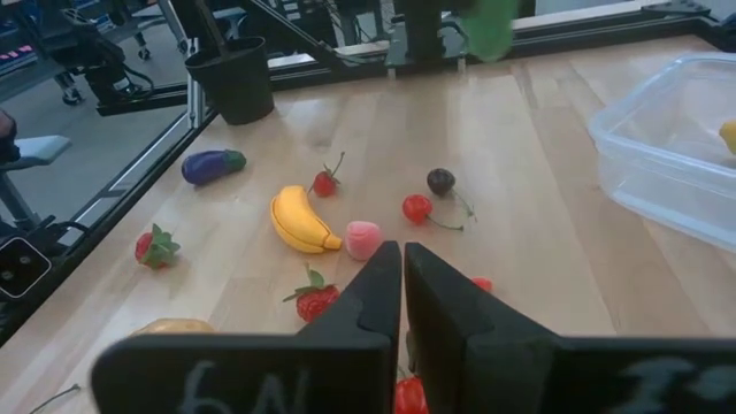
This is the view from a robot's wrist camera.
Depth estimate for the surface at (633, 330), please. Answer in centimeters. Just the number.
22.3
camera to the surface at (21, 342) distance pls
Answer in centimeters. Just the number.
31.3
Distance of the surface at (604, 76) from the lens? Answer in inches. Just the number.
18.2
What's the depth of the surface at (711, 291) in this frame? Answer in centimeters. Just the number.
23.1
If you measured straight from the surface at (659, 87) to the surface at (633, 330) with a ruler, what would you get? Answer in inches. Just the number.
8.3
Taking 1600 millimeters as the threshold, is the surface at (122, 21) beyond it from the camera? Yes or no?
Yes.
